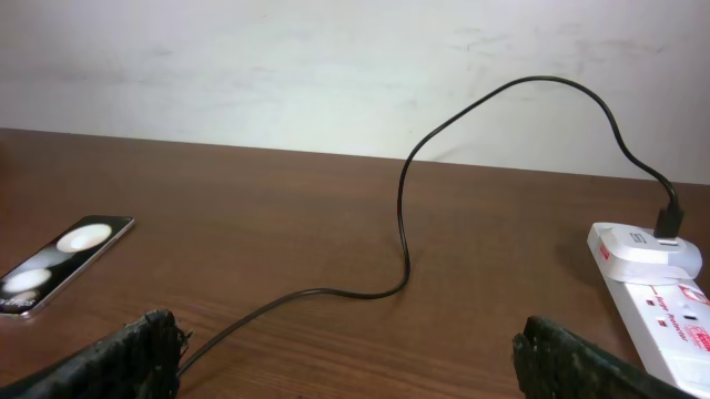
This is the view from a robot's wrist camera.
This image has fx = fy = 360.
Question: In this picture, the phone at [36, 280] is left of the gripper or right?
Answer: Left.

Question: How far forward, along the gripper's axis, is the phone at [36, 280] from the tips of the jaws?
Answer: 22.1 cm.

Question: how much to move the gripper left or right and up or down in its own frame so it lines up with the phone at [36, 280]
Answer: Left by 32.3 cm, down by 15.6 cm.

